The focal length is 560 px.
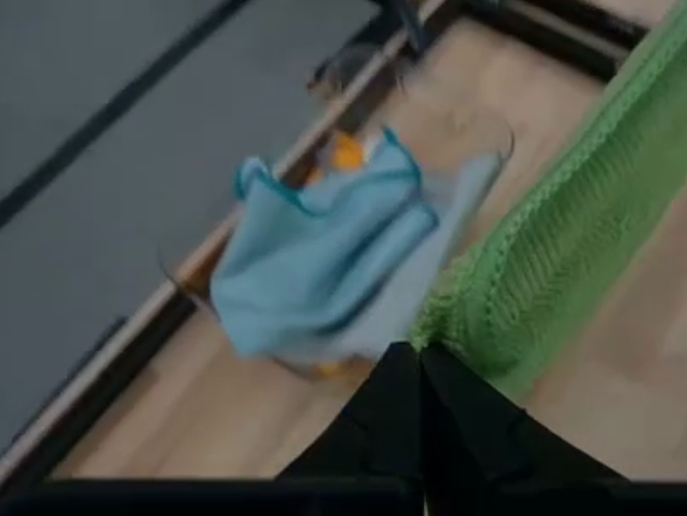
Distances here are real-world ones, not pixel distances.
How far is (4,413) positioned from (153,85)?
1.012 meters

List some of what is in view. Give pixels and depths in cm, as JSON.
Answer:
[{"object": "light blue towel", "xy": [318, 267], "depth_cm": 40.8}]

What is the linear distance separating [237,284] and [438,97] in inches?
12.12

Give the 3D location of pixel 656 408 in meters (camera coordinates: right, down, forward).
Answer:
(0.253, 0.121, 0.429)

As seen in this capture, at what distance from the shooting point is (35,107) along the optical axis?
1758mm

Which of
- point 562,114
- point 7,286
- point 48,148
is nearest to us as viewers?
point 562,114

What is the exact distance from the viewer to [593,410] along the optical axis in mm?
433

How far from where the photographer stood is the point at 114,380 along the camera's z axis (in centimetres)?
46.4

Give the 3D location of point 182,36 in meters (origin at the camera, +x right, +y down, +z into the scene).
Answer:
(-0.510, -0.703, 1.827)

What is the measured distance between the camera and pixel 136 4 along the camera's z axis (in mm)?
1909

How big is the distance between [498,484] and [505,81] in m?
0.576

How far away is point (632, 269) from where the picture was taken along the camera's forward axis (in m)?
0.478

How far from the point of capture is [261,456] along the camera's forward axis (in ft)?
1.442

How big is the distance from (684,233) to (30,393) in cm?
141.2

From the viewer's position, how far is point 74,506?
0.111 feet

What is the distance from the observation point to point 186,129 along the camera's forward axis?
1663mm

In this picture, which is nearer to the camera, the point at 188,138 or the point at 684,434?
the point at 684,434

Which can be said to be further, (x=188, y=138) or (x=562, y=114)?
(x=188, y=138)
